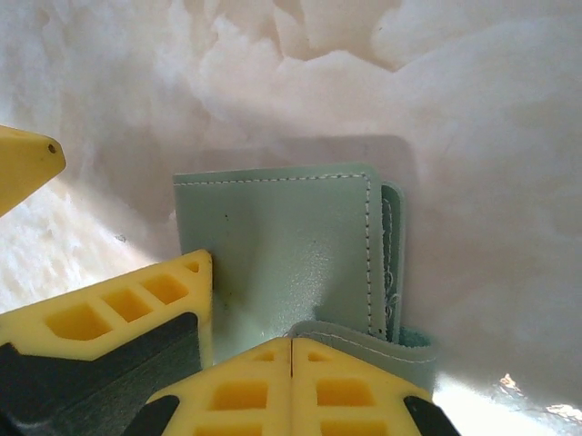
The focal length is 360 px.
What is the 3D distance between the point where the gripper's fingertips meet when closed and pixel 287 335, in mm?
9

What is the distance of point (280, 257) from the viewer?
0.339 feet

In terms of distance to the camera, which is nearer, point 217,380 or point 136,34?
point 217,380

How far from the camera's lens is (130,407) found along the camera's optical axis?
72 mm

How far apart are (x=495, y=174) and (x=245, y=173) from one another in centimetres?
6.6

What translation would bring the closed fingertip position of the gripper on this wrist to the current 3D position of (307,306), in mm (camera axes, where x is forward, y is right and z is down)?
(8, 4, -11)

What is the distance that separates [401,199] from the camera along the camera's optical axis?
9.2cm

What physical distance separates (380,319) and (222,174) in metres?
0.06

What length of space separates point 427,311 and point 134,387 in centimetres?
7.5

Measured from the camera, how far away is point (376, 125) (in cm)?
9.7

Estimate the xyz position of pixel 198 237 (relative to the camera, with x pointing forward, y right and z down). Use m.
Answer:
(0.121, -0.031, 0.005)

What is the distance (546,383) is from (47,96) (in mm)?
227

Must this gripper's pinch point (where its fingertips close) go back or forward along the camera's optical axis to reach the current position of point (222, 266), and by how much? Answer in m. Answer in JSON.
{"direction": "forward", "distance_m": 0.023}

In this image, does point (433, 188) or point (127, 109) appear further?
point (127, 109)

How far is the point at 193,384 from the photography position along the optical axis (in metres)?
0.07

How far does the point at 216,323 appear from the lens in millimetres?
124

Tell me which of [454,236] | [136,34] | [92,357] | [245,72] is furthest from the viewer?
[136,34]

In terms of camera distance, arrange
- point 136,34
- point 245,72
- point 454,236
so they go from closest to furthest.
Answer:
point 454,236, point 245,72, point 136,34

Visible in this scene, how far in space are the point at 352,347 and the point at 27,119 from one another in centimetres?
20.2

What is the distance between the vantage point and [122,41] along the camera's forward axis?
0.14 meters

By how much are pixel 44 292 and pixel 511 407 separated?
238 millimetres

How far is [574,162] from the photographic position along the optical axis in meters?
0.08

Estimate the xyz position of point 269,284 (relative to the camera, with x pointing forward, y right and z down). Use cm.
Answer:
(10.7, -0.6, 1.9)

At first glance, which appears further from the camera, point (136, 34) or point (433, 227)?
point (136, 34)

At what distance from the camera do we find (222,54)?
0.12 m

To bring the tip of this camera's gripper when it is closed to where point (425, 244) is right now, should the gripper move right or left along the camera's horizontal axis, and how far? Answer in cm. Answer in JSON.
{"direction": "right", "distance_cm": 3.5}

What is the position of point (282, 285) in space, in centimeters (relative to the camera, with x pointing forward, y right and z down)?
(10.4, -0.3, 1.9)
